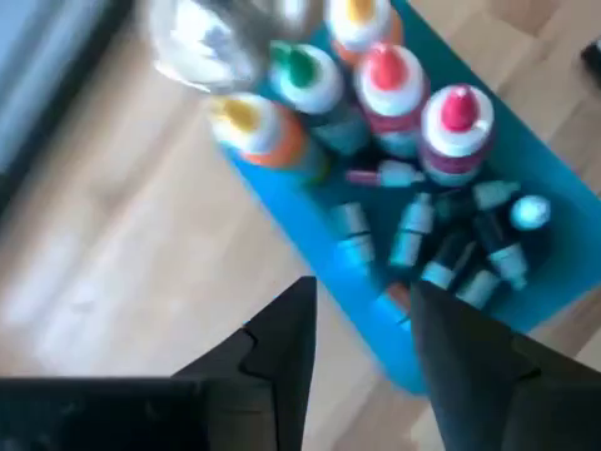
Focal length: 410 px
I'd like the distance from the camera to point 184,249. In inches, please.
12.4

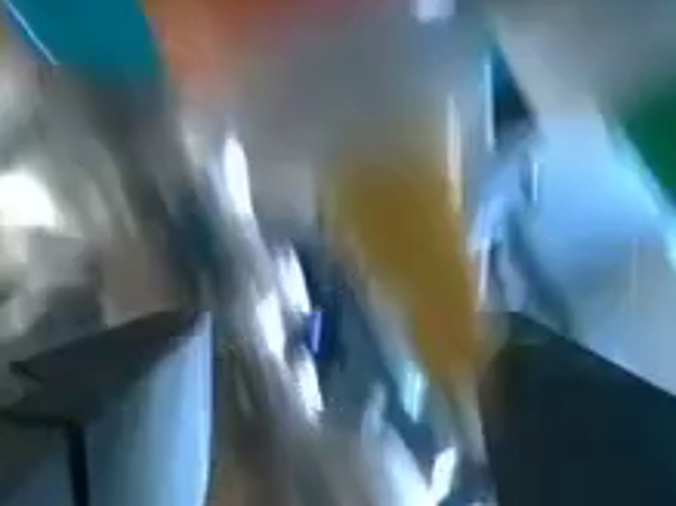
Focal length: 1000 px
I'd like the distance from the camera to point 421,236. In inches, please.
3.9

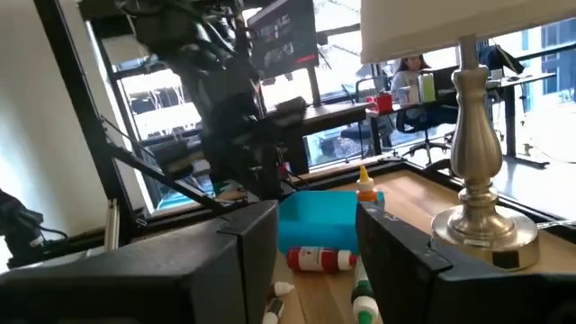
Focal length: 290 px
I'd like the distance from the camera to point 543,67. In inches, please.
142.1

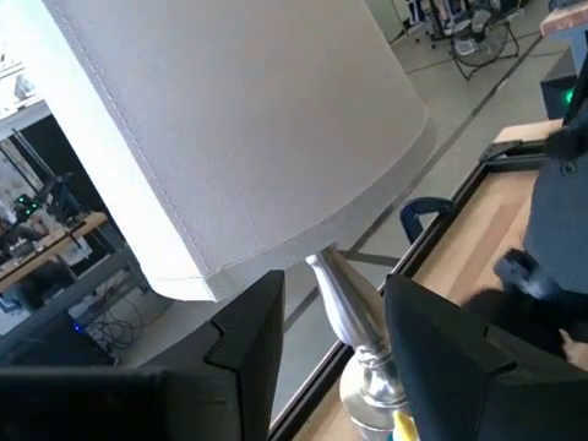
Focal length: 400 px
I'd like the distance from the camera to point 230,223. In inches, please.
8.6

